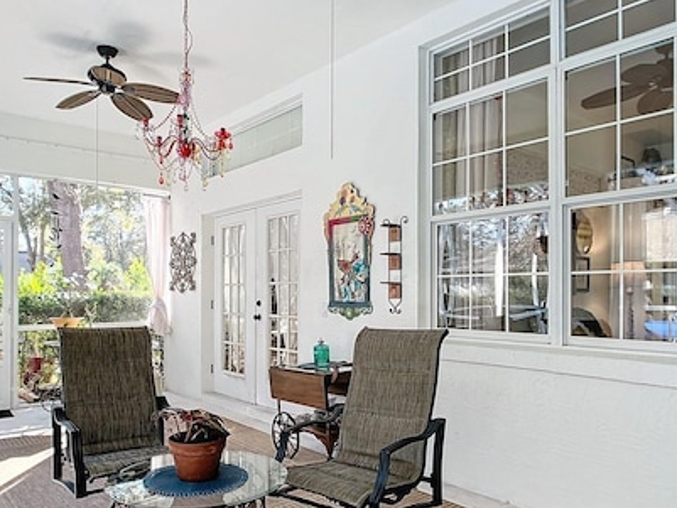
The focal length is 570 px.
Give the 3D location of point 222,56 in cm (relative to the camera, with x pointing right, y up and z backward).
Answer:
(-95, 159, -469)

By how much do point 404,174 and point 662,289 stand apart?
1826 mm

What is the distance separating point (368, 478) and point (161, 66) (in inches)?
152

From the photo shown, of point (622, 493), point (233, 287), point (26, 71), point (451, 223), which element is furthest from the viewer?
point (233, 287)

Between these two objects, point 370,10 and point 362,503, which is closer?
point 362,503

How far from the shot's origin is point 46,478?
374 cm

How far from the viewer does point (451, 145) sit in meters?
4.03

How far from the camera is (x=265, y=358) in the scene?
556 cm

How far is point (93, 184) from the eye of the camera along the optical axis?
6527 mm

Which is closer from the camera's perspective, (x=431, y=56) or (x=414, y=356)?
(x=414, y=356)

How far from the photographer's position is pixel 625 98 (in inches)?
125

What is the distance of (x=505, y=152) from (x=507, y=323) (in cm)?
108

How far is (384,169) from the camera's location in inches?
170

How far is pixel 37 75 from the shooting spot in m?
4.99

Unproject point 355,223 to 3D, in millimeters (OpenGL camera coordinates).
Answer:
(126, 231, -4497)

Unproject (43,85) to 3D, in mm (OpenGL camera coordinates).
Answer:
(-2694, 1530, -5178)

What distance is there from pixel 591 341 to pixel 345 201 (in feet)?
6.98

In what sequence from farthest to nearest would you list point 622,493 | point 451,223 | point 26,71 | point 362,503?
point 26,71 → point 451,223 → point 622,493 → point 362,503

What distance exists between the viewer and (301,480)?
8.47ft

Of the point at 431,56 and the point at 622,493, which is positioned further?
the point at 431,56

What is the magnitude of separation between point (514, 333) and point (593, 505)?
3.42ft

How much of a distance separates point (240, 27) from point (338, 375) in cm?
263

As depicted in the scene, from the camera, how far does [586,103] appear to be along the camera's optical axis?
3.35 metres
